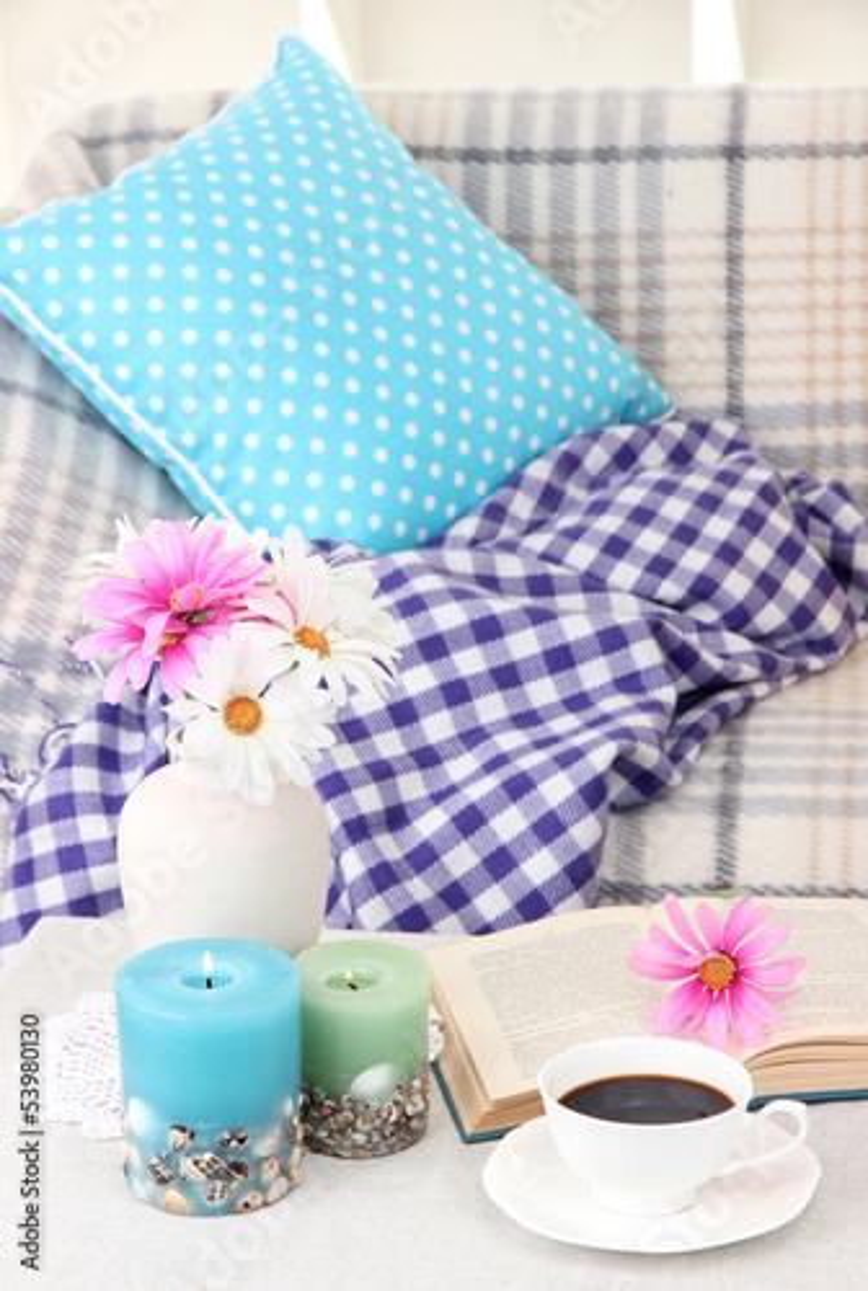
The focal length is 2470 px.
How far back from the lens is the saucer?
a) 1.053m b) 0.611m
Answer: a)
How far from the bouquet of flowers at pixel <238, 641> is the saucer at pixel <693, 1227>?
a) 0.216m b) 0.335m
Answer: b)
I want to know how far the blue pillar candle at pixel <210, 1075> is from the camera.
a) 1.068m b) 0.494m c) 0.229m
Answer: a)
